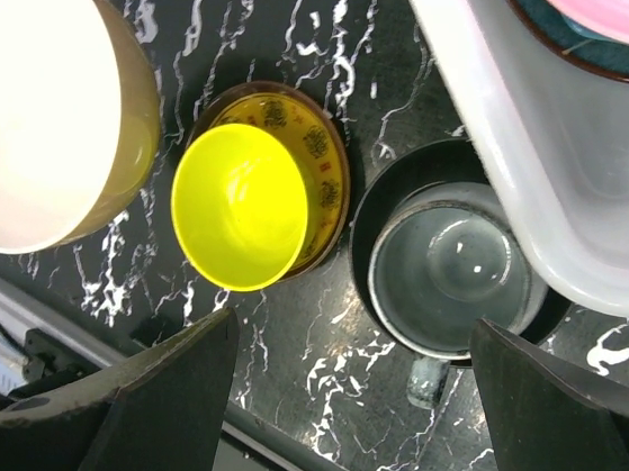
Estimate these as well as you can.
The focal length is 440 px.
The small yellow plastic-looking bowl near (x=239, y=209) is at a depth of 34.7 cm.
The arm's lateral step to align the jaws with the small yellow plastic-looking bowl near (x=239, y=209) is 8.8 cm left.
